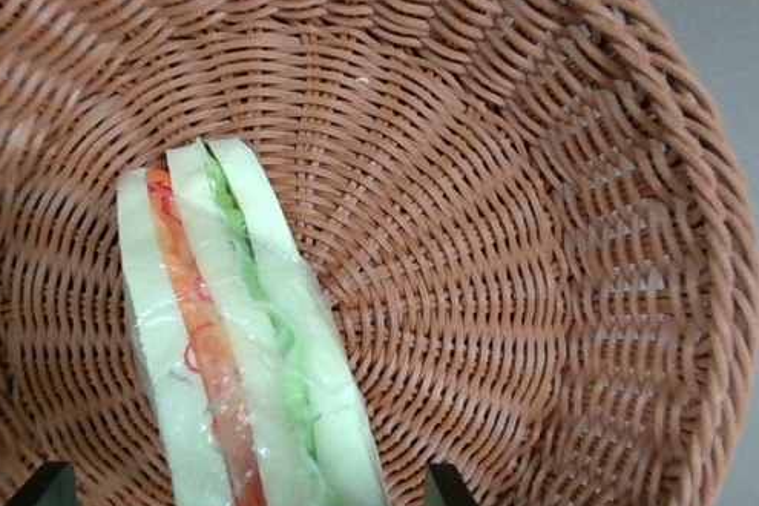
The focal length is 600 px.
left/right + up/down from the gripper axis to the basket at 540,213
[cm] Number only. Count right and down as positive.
(10.2, -6.8)
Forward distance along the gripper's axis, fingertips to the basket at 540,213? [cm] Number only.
6.8
